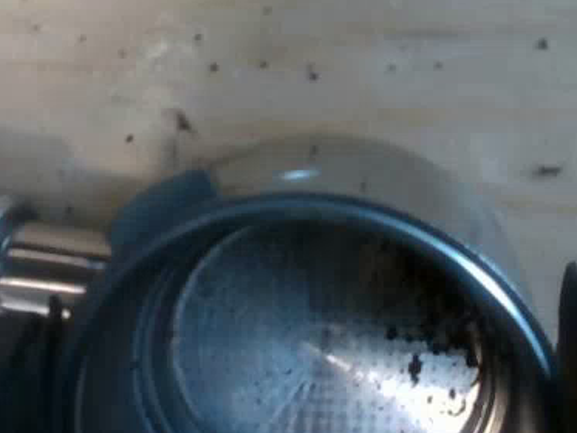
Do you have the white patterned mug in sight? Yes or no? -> No
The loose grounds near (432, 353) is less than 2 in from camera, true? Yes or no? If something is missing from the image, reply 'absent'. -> No
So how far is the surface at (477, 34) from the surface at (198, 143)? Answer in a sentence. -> Going straight from the surface at (477, 34) to the surface at (198, 143) covers 1.7 in.
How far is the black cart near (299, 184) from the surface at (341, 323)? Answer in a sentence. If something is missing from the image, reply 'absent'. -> absent
